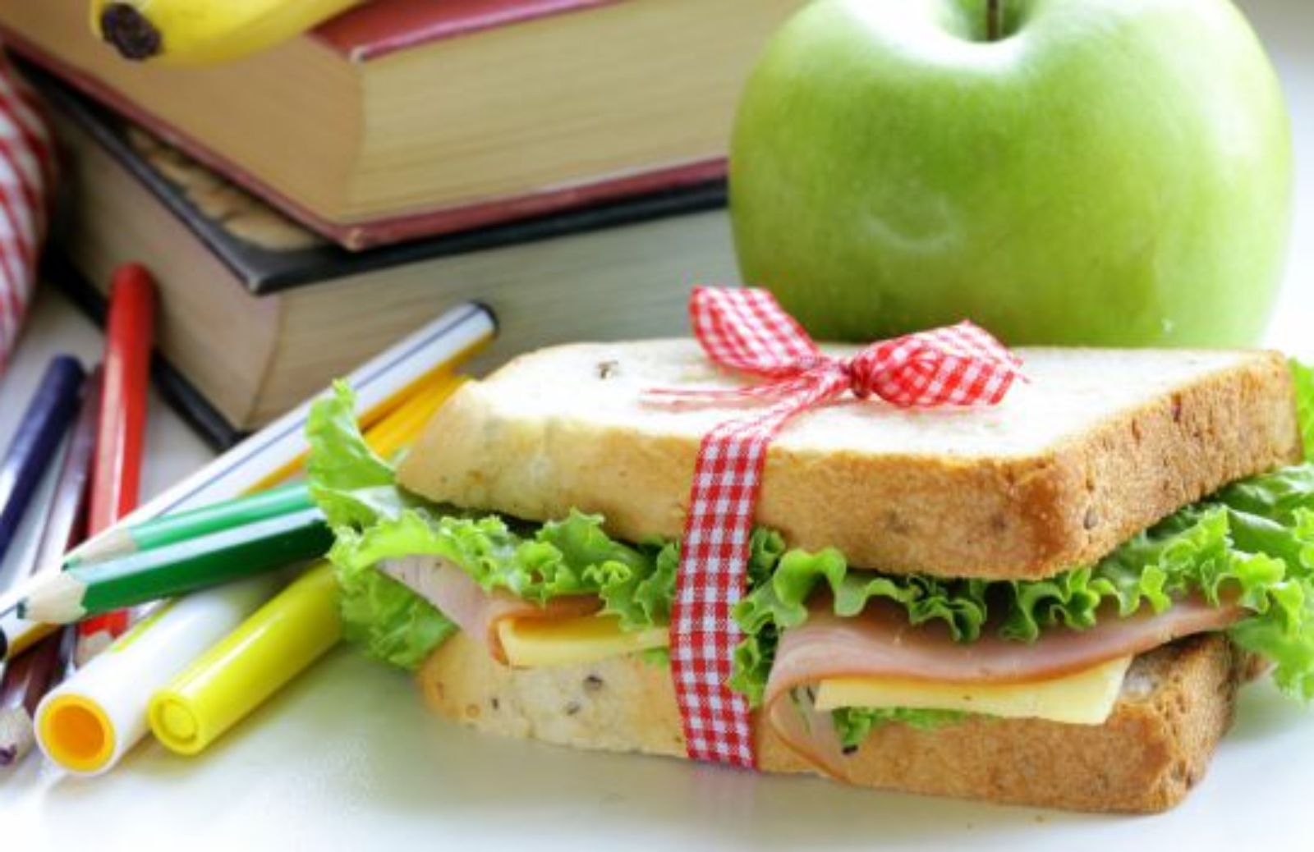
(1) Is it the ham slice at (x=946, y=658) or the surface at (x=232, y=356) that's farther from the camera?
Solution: the surface at (x=232, y=356)
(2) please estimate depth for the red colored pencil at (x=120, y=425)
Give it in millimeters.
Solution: 565 millimeters
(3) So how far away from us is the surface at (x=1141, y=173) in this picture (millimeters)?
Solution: 510 millimeters
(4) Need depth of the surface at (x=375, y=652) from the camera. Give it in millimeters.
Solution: 499 millimeters
